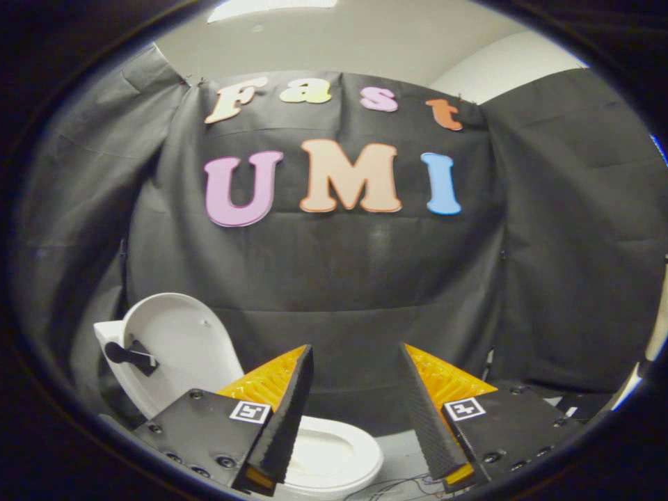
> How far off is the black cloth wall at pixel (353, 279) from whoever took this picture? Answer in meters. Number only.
0.747
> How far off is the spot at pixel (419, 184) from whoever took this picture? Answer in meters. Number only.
0.774
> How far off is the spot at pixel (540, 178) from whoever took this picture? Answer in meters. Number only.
0.628
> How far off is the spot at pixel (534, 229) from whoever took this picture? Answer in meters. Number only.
0.678
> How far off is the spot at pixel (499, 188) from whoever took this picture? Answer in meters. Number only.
0.815
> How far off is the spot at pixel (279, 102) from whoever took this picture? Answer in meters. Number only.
0.769
